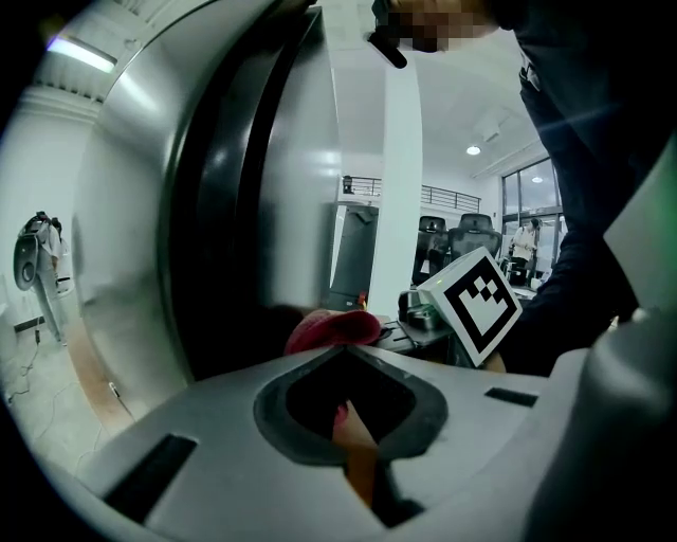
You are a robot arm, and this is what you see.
Q1. Tell me the distance from the viewpoint to the spot at (x=440, y=249).
A1. 1.69 m

Q2. Estimate the distance between the camera and the spot at (x=355, y=304).
A2. 1.34 m

Q3. Depth of the spot at (x=465, y=167) from the viewer?
A3. 4.59 m

Q4. dist the spot at (x=406, y=286) to the spot at (x=355, y=304)?
A4. 0.58 m

Q5. Need the closer of the spot at (x=391, y=194) and the spot at (x=465, y=209) to the camera.
A5. the spot at (x=391, y=194)

Q6. How far is the spot at (x=407, y=192) located from the spot at (x=440, y=249)?
A6. 1.21 m

